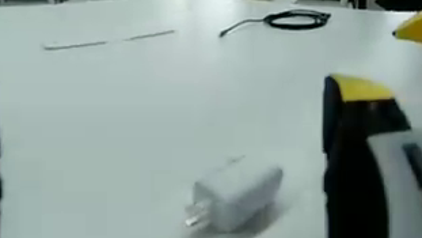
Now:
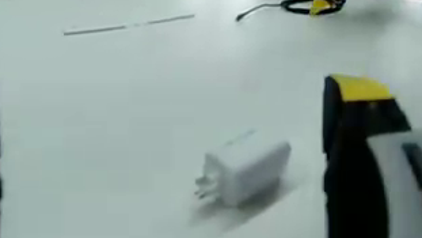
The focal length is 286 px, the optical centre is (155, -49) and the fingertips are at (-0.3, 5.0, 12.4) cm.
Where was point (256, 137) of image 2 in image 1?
[247, 163]
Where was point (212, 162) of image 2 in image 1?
[202, 190]
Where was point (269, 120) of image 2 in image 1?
[259, 142]
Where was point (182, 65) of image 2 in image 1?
[166, 85]
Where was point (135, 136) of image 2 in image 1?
[119, 160]
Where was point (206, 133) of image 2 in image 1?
[194, 156]
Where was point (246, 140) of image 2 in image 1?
[236, 166]
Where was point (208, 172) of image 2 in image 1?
[198, 199]
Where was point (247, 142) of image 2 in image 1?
[238, 167]
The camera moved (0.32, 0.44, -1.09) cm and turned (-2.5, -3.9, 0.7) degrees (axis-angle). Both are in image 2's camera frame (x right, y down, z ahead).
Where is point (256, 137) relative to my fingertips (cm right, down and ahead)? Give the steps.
Same point in image 1: (247, 163)
Lens distortion: too large to triangulate
Depth by eye ≈ 14.4 cm
Right of the camera ≈ 6.4 cm
Down from the camera ≈ 11.7 cm
Offset = (right, down, depth) − fingertips = (6.4, 11.7, 14.4) − (-0.3, 5.0, 12.4) = (6.7, 6.7, 2.0) cm
Is that point where the fingertips would close? no
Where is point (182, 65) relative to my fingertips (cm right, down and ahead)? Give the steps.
Same point in image 1: (166, 85)
Lens distortion: too large to triangulate
Depth by eye ≈ 36.1 cm
Right of the camera ≈ 3.6 cm
Down from the camera ≈ 15.4 cm
Offset = (right, down, depth) − fingertips = (3.6, 15.4, 36.1) − (-0.3, 5.0, 12.4) = (3.9, 10.4, 23.7) cm
Is that point where the fingertips would close? no
